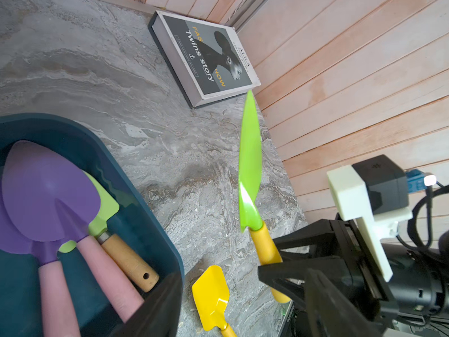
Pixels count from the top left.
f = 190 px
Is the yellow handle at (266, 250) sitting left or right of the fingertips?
right
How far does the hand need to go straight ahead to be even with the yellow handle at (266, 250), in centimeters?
6.6cm
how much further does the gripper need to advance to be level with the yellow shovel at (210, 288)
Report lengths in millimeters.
142mm
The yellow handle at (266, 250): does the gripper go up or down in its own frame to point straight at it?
down
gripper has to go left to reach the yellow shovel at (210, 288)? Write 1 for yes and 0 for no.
1
